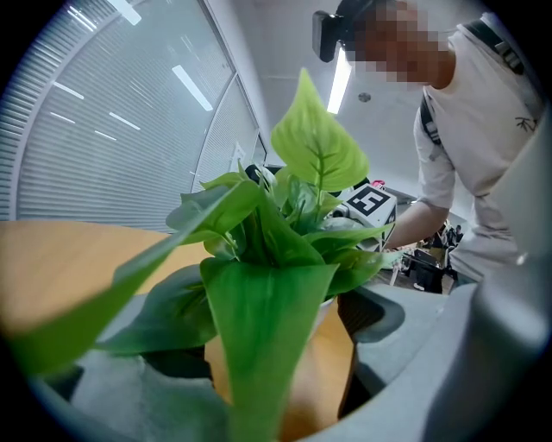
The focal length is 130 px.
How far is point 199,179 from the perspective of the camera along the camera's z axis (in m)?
1.025

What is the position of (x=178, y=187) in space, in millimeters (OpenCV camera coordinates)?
(-729, -230, 822)

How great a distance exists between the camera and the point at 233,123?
4.252 feet

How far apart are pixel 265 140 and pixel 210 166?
185.1cm

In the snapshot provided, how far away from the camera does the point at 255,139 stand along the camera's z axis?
2070mm

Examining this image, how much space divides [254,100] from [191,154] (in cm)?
156.3

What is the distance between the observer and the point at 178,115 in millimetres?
622

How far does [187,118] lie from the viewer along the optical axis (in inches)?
27.66

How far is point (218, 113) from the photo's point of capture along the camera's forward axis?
1.002 meters

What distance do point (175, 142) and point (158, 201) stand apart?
1.367ft

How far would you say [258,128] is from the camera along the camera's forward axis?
1.999 meters

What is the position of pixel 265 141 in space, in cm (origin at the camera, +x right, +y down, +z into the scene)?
(-25.5, -165.8, 253.8)

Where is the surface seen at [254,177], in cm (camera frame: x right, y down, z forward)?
(-15.6, -27.9, 84.7)

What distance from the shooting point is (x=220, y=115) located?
1.034 metres

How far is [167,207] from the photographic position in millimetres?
753

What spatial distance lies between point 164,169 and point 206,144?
1.603 feet

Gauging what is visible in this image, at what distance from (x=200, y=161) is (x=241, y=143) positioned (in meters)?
0.832
